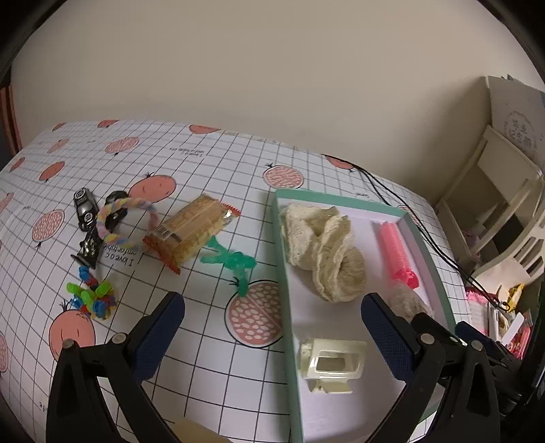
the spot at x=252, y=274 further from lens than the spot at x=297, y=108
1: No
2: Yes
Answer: 1: No
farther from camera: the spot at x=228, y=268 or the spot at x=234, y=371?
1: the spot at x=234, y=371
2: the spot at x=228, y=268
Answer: 2: the spot at x=228, y=268
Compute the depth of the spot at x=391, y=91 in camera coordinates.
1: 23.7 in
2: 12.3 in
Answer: 2: 12.3 in
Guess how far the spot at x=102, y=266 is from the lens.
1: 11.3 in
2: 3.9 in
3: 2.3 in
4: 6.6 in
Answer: 4: 6.6 in
